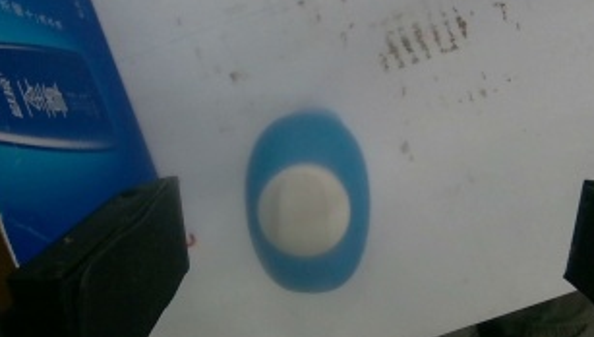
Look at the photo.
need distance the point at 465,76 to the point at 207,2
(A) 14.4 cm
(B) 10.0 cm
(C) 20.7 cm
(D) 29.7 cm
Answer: (C)
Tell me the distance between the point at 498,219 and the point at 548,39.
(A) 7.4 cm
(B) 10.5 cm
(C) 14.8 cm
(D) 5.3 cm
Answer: (C)
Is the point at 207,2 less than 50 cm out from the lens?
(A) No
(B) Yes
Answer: (B)
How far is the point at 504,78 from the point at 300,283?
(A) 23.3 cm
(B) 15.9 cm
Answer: (A)
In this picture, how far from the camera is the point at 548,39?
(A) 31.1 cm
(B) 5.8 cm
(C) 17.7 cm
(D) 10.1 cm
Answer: (A)
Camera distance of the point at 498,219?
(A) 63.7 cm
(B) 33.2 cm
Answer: (B)
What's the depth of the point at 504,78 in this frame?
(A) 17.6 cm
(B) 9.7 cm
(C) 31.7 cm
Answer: (C)
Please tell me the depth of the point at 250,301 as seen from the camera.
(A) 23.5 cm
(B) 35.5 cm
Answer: (B)
